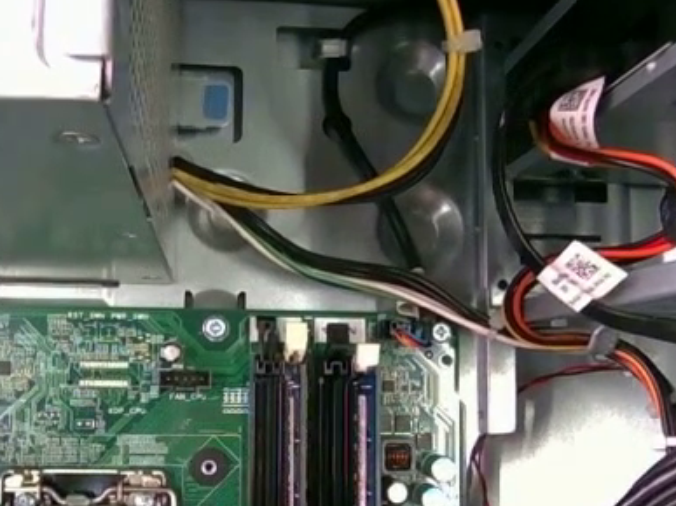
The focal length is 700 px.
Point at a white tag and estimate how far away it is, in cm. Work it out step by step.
Pixel: (577, 274)
Edge pixels: (560, 255), (601, 296)
Apparent size = sqrt((601 - 560)^2 + (296 - 255)^2) = 58 px
Actual size: about 1.3 cm
Depth = focal length * actual size / apparent size = 700 * 1.3 / 58 = 15.7 cm
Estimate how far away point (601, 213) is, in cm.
23.6
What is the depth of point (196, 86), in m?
0.233
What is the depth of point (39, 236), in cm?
15.4
